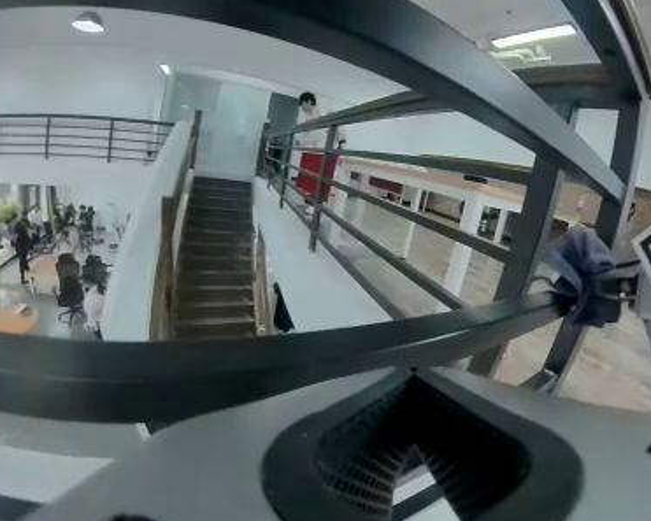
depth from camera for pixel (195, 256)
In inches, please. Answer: 177.2 in
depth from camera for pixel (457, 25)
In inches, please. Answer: 116.3 in
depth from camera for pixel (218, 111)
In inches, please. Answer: 261.8 in
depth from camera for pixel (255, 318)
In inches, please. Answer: 167.4 in
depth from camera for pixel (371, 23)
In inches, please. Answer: 5.2 in
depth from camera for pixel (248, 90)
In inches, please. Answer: 262.3 in
